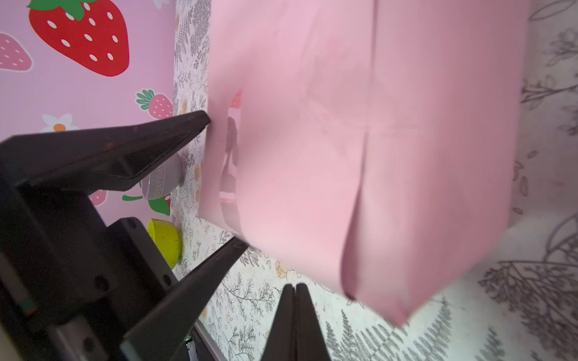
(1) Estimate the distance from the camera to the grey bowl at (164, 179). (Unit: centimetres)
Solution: approx. 43.4 centimetres
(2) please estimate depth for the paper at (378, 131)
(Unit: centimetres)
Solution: approx. 4.6 centimetres
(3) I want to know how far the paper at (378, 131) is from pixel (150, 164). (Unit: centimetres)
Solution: approx. 14.3 centimetres
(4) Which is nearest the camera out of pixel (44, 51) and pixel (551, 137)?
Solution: pixel (551, 137)
